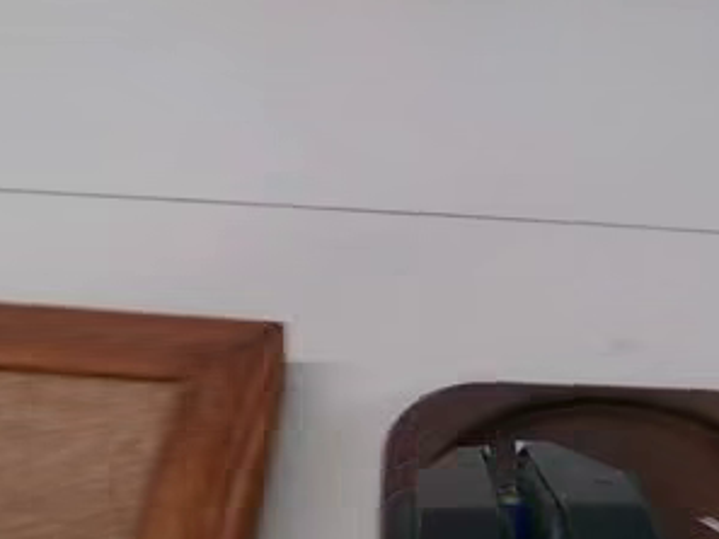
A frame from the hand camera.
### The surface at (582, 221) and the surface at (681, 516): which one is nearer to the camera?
The surface at (681, 516)

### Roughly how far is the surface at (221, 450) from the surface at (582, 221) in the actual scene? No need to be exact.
5 in

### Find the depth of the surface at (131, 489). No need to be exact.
7 in

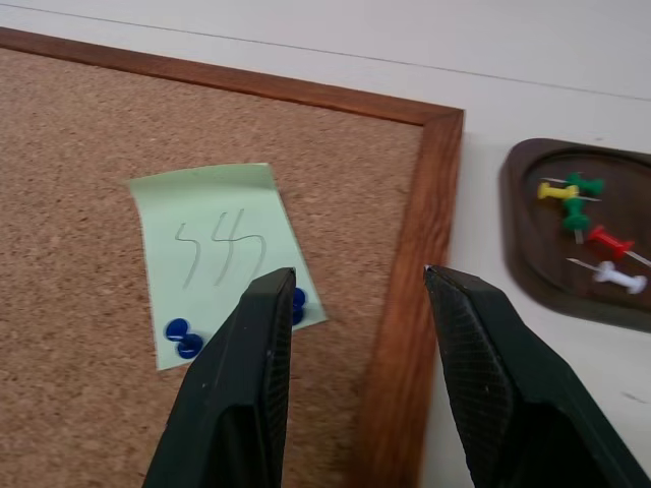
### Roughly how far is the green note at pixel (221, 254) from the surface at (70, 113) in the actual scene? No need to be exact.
5 in

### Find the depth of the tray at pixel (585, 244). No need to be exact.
6 in

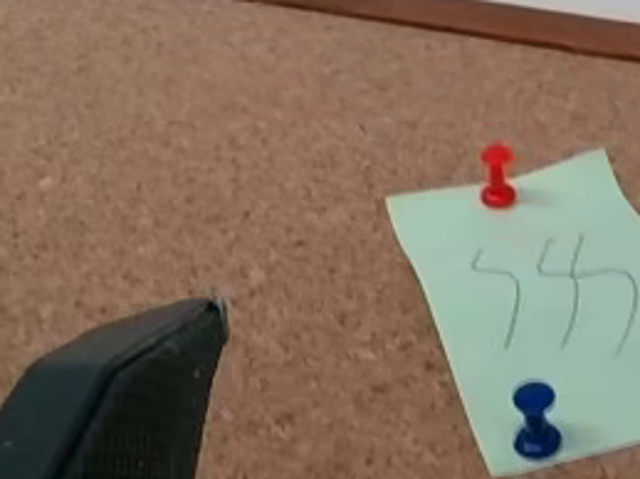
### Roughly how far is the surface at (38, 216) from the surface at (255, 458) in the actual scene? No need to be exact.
3 in

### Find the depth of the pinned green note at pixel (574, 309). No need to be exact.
7 in

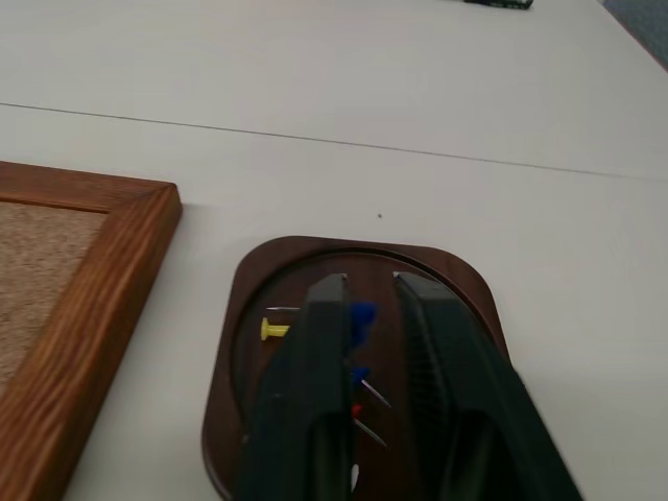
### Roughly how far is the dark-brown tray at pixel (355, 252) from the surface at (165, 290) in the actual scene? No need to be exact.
3 in

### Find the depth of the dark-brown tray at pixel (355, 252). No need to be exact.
6 in

